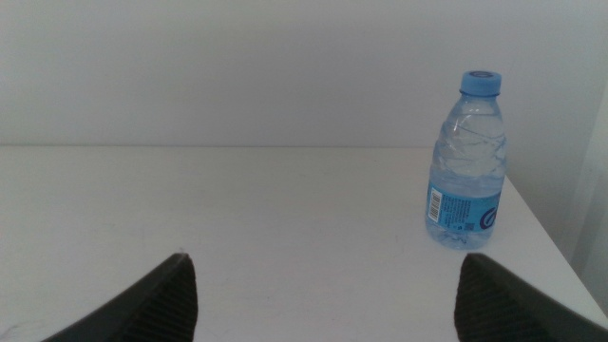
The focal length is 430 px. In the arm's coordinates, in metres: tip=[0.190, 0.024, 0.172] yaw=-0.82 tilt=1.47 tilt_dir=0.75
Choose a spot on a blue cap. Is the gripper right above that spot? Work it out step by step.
Blue cap: at (480, 85)
Going straight down, the gripper lands: below the image
Gap right in the image ≈ 0.135 m
Gap up in the image ≈ 0.257 m
Image right, in the arm's axes = (cos(yaw), sin(yaw)) = (cos(-0.82), sin(-0.82)) = (0.682, -0.731)
Image up, in the arm's axes = (-sin(yaw), cos(yaw)) = (0.731, 0.682)
Move = gap right × image right + gap up × image up = 0.135 × (0.682, -0.731) + 0.257 × (0.731, 0.682) = (0.280, 0.077) m
Target = tip + move = (0.190, 0.024) + (0.280, 0.077) = (0.470, 0.101) m
Distance to move = √(0.280² + 0.077²) = 0.290 m
Lined up (within 0.02 m)? 0.290 ≥ 0.02, so no
